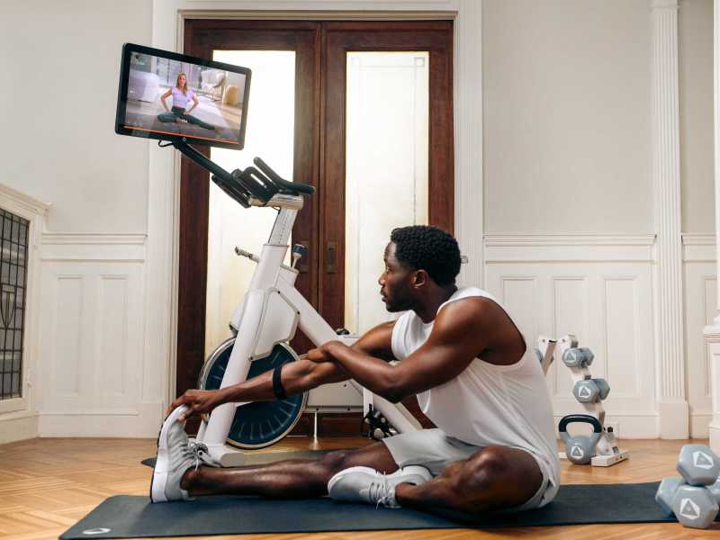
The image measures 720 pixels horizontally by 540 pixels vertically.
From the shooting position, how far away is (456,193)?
4632 mm

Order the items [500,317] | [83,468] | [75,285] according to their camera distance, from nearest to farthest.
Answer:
[500,317] → [83,468] → [75,285]

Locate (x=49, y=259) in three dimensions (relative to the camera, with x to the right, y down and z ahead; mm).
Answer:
(-1846, -61, 4589)

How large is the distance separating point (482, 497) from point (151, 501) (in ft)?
3.43

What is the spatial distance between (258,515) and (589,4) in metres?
3.87

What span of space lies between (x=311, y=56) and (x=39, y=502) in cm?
320

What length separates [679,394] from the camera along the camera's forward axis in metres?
4.39

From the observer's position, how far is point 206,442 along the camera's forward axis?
2.94 meters

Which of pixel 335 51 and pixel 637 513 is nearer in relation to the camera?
pixel 637 513

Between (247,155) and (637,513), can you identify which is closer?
(637,513)

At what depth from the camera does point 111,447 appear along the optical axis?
3963mm

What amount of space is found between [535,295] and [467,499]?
2656 millimetres

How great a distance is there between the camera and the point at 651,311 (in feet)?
14.7

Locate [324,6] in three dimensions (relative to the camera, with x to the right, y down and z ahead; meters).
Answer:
(-0.22, -1.63, 4.71)

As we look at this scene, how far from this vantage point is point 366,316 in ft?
15.4

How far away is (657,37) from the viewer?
459 cm

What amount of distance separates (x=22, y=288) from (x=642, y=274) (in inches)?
143

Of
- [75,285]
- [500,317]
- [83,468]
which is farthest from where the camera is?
[75,285]

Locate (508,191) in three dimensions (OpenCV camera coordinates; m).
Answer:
(0.91, -0.48, 4.62)

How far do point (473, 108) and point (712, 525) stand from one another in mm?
3099

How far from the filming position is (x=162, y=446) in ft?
7.33

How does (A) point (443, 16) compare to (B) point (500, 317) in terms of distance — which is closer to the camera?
(B) point (500, 317)

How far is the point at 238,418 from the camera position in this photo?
128 inches
